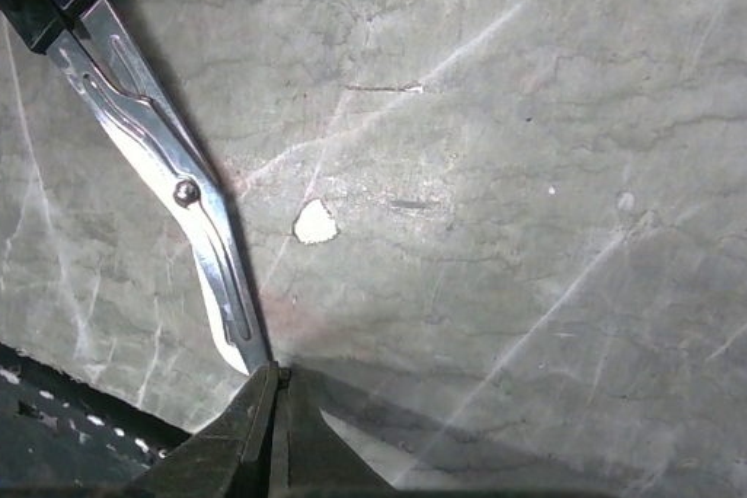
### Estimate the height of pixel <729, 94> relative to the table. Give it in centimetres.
0.0 centimeters

